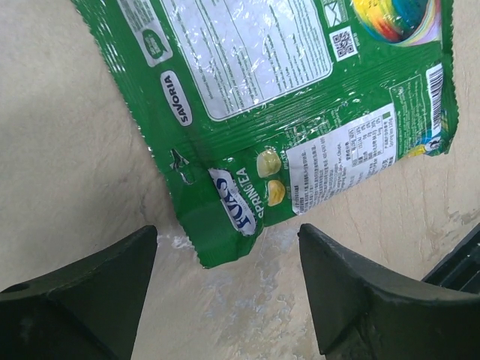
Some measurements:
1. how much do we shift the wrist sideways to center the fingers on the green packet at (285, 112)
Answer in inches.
right 1.0 in
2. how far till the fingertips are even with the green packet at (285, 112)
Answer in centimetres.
approximately 2.1 cm
